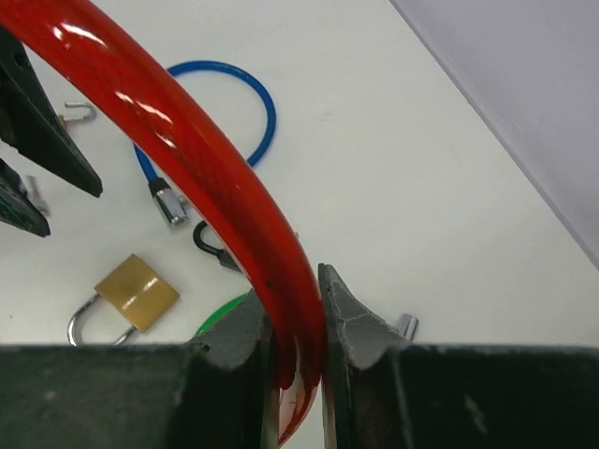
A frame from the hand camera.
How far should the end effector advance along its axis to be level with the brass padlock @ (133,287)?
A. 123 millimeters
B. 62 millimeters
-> A
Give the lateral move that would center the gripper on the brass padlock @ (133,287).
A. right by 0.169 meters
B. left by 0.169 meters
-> B
